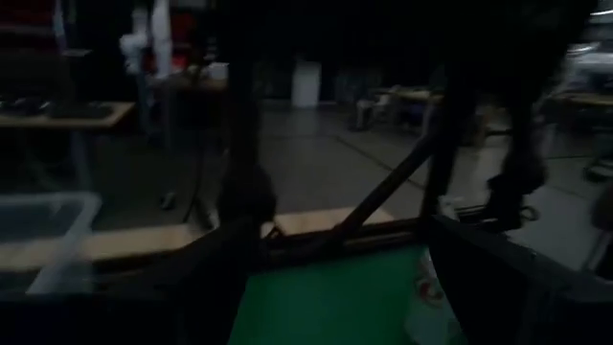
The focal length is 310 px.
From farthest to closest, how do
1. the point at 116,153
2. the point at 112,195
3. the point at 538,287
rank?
1. the point at 116,153
2. the point at 112,195
3. the point at 538,287

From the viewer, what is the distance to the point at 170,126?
2.71 meters

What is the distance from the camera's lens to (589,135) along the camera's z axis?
4.23m

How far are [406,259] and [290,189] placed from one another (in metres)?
2.24

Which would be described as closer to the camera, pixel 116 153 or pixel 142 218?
pixel 142 218

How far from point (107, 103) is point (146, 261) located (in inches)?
86.35

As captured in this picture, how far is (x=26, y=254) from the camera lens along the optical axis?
0.38 metres

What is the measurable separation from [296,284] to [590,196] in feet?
12.57

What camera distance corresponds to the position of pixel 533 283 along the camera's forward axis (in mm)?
61

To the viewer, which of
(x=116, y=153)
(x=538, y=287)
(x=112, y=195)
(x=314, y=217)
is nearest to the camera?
(x=538, y=287)

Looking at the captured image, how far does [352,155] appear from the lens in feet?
12.69

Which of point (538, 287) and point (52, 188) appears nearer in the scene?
point (538, 287)

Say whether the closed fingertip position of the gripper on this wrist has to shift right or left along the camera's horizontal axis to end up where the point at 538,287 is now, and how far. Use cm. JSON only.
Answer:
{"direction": "right", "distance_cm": 3.5}

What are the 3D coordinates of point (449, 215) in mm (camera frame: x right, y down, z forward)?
(262, 74, 576)

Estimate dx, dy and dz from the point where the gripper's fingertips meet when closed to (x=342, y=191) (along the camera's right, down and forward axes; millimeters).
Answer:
(295, 123, 2715)

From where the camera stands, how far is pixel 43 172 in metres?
2.28

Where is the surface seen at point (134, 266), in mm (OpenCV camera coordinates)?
(-269, 141, 476)

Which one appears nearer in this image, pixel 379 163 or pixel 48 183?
pixel 48 183

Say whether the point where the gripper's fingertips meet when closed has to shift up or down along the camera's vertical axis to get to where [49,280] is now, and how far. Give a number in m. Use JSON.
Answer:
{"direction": "down", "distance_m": 0.067}

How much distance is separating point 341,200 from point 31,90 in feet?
7.66

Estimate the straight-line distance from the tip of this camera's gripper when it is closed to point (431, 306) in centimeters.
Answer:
31.3

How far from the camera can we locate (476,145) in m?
4.22

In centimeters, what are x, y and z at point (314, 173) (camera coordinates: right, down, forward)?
(5.9, -1.7, 318.7)

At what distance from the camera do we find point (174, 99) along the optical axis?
2.65 metres

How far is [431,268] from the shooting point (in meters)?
0.35

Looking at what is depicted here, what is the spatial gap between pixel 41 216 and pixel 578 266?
2712mm

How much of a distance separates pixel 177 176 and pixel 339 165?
169.4cm
